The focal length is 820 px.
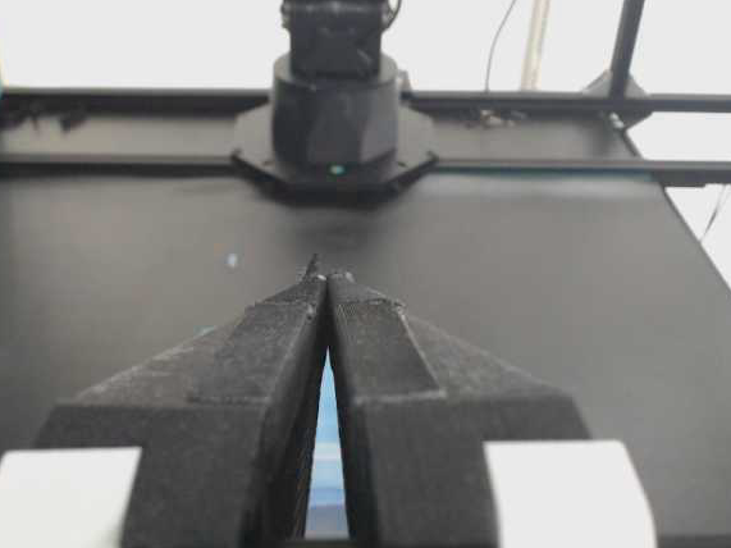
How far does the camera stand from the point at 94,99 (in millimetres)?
792

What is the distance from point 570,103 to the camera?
81.5 cm

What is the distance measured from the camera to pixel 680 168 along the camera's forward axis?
70.5 cm

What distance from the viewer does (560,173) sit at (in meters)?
0.69

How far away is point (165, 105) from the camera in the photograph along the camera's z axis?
79.5 centimetres

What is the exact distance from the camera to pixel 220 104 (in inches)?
31.39
